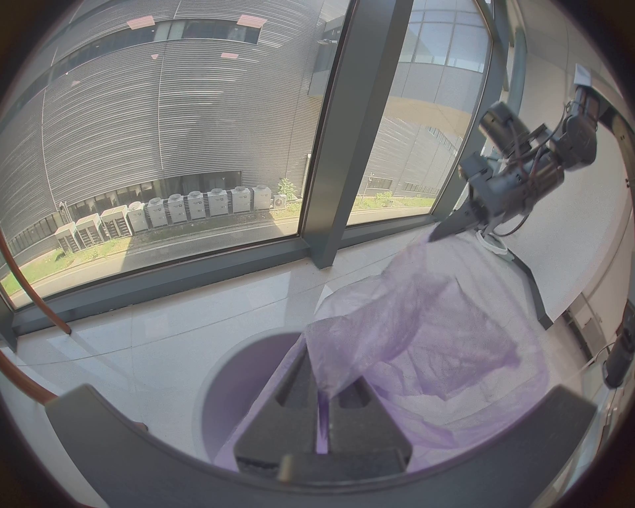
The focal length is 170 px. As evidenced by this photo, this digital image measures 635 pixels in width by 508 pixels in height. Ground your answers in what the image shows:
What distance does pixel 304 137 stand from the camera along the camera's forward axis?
18.28 inches

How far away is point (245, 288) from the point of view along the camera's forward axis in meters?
0.519

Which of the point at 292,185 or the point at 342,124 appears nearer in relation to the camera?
the point at 342,124

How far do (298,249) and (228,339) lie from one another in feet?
1.260

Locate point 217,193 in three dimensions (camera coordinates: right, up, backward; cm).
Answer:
(-28.8, 17.6, -43.8)

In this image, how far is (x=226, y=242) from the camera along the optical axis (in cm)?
54.9

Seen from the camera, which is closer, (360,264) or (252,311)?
(252,311)

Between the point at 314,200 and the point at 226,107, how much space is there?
0.373 metres

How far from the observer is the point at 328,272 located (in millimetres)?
658

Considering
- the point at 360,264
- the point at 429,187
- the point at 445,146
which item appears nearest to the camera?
the point at 360,264

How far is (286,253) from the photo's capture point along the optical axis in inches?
24.35

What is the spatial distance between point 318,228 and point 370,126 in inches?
13.52

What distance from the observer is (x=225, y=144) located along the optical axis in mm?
369

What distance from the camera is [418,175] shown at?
3.124 feet

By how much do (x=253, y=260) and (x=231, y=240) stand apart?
10.9 cm

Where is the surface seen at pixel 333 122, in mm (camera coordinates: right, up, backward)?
(47, 365, -404)

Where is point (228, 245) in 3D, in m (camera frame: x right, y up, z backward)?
(-0.308, 0.031, -0.559)

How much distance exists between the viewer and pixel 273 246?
61.9 centimetres

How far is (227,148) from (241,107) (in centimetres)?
11.2

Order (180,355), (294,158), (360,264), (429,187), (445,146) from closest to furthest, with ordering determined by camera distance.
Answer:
(180,355) < (294,158) < (360,264) < (445,146) < (429,187)

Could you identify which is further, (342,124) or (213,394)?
(342,124)

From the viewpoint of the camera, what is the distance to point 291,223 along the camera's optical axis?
2.148ft

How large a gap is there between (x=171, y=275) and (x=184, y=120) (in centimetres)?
42.2
